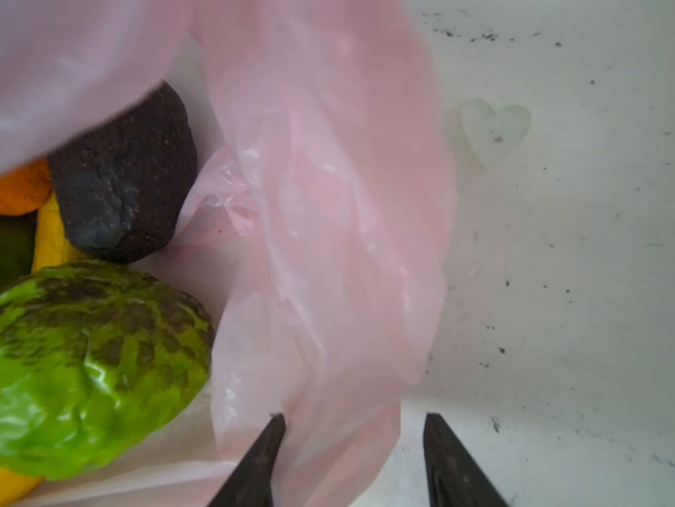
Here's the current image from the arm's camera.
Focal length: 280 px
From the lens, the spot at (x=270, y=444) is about 7.7 cm away.
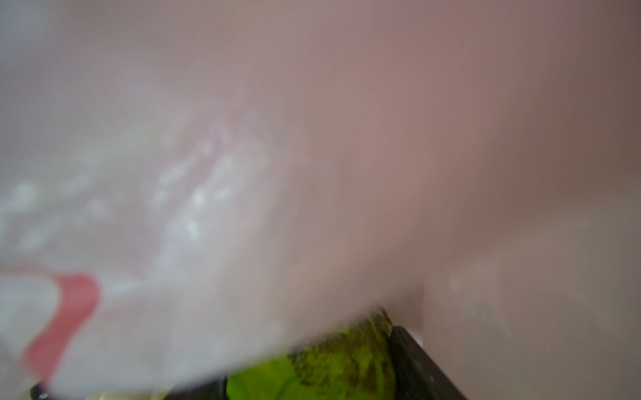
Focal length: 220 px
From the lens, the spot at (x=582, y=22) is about 11.3 cm away.
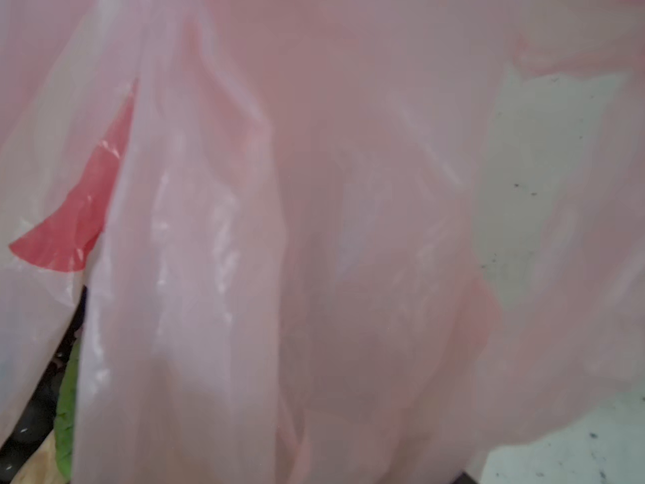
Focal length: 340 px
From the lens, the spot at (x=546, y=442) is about 14.7 cm away.
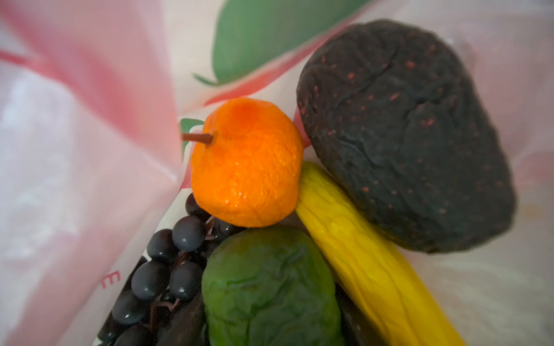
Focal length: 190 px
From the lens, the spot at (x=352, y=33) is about 6.7 cm away.
